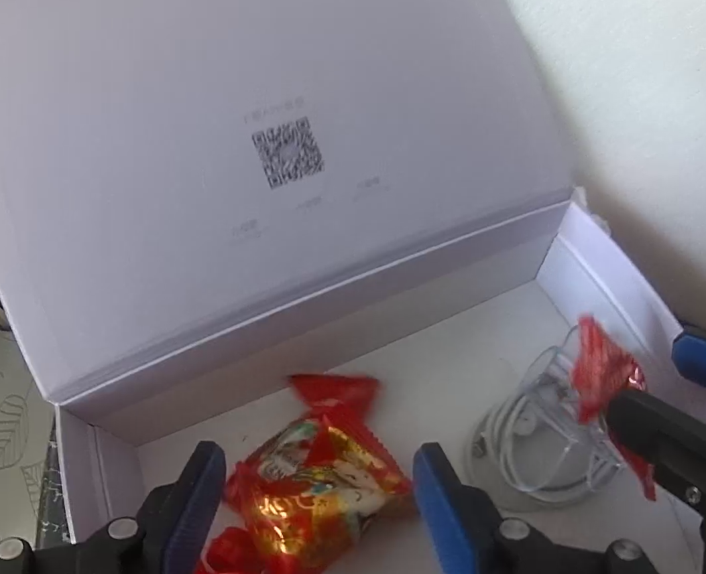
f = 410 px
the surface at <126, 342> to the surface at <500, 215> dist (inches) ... 5.4
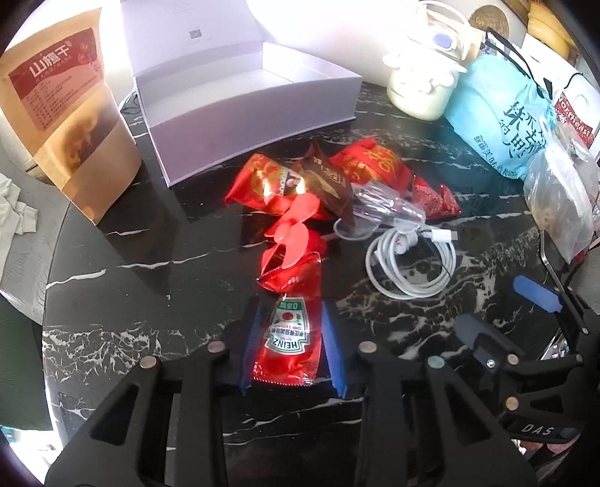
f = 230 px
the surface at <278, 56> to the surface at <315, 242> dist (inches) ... 13.2
